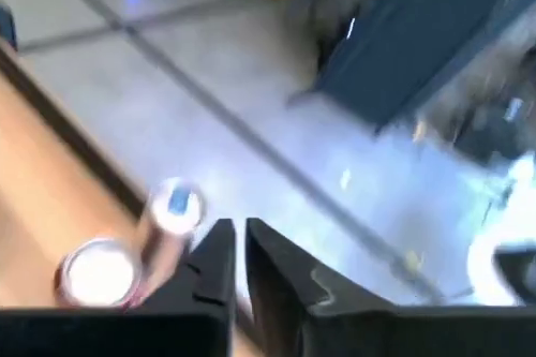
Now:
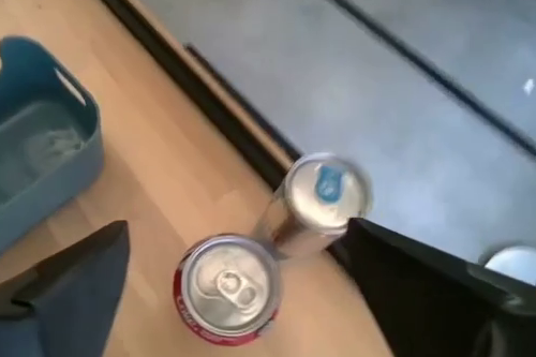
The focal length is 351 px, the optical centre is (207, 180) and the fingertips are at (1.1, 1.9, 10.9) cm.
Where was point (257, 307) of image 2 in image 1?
[125, 289]
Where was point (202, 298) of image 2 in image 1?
[80, 284]
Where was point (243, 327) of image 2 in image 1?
[114, 304]
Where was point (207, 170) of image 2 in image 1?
[85, 211]
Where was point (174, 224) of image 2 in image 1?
[50, 257]
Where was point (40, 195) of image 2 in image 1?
out of view
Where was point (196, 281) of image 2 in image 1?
[75, 272]
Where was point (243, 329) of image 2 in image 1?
[114, 306]
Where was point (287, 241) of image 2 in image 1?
[151, 253]
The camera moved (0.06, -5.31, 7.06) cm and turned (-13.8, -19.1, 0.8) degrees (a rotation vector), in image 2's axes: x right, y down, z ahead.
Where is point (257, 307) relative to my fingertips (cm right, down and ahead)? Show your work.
Same point in image 1: (125, 289)
Lens distortion: small
Corrected for the turn = (125, 289) rotated by (13.8, 19.1, -0.8) degrees = (246, 199)
Disparity in y = 199 - 307 = -108 px
Pixels from centre = 199 - 180 = 19 px
Depth = (focal length * move down - pixels from centre * move ahead) / disparity = (351 * (-5.31) - 19 * 7.06) / (-108) = (-1863.81 - 134.14) / (-108) = -1997.95 / (-108) = 18.5 cm
Right of the camera = (x - centre x) * depth / focal length = (257 - 207) * 18.5 / 351 = 2.6 cm
Down from the camera = (y - centre y) * depth / focal length = (307 - 180) * 18.5 / 351 = 6.7 cm
Offset = (right, down, depth) - fingertips = (2.6, 6.7, 18.5) - (1.1, 1.9, 10.9) = (1.5, 4.8, 7.6) cm
Would closing now pinch that exact spot? no
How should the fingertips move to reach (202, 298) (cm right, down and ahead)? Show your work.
Same point in image 1: (80, 284)
Lens distortion: small
Corrected for the turn = (80, 284) rotated by (13.8, 19.1, -0.8) degrees = (206, 193)
Disparity in y = 193 - 298 = -105 px
Pixels from centre = 193 - 180 = 13 px
Depth = (focal length * move down - pixels from centre * move ahead) / disparity = (351 * (-5.31) - 13 * 7.06) / (-105) = (-1863.81 - 91.78) / (-105) = -1955.59 / (-105) = 18.6 cm
Right of the camera = (x - centre x) * depth / focal length = (202 - 207) * 18.6 / 351 = -0.3 cm
Down from the camera = (y - centre y) * depth / focal length = (298 - 180) * 18.6 / 351 = 6.3 cm
Offset = (right, down, depth) - fingertips = (-0.3, 6.3, 18.6) - (1.1, 1.9, 10.9) = (-1.4, 4.4, 7.7) cm
Would closing now pinch that exact spot? no
